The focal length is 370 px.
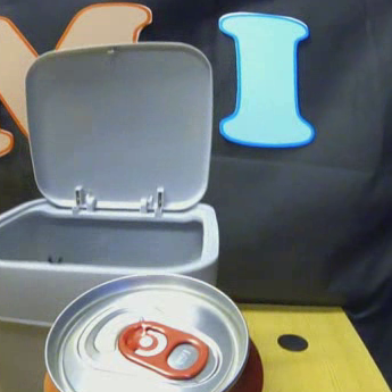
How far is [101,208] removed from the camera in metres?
0.38

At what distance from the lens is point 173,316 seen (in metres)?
0.10

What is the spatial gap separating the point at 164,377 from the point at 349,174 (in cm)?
59.9

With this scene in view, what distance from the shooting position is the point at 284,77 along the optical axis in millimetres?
592

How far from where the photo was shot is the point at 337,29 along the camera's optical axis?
580mm

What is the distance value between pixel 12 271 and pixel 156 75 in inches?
9.78

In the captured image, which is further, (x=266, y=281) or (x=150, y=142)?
(x=266, y=281)

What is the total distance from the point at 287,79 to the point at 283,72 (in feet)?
0.06

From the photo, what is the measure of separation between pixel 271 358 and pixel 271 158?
0.36 meters

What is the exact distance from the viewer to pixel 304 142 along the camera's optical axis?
0.60m

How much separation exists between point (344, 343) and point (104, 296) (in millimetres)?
557

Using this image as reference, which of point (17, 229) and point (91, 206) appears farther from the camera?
point (91, 206)

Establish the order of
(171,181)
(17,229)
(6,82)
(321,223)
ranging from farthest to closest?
(321,223) > (6,82) > (171,181) > (17,229)

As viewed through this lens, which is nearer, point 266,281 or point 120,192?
point 120,192

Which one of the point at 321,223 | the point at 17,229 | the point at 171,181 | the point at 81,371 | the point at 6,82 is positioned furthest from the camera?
the point at 321,223

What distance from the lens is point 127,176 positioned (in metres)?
0.38

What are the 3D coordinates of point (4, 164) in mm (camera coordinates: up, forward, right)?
(80, 572, -327)

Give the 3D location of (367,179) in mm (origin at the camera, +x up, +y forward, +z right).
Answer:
(50, 604, 305)

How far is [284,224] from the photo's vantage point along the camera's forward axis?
2.014 feet

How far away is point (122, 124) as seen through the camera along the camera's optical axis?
35.7 cm

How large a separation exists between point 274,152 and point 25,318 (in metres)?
0.51

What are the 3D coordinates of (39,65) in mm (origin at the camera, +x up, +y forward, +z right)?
(164, 331, -153)

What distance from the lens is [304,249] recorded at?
621 mm
